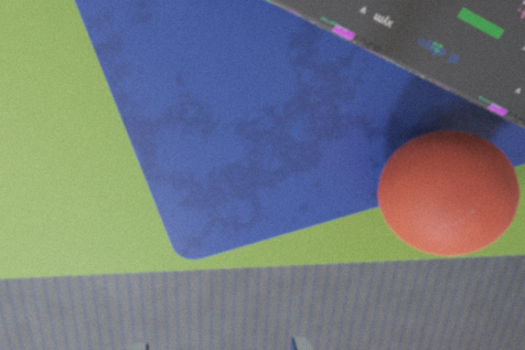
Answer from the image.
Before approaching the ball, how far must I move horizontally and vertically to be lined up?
right 0.096 metres; up 0.031 metres
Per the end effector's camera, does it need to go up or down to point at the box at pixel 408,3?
up
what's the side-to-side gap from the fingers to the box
right 0.062 metres
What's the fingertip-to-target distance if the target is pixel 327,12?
0.115 metres
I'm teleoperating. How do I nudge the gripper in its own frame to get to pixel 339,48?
right 0.060 metres; up 0.079 metres; forward 0.099 metres
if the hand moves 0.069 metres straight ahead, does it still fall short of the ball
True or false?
false
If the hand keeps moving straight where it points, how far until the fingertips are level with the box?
0.045 metres
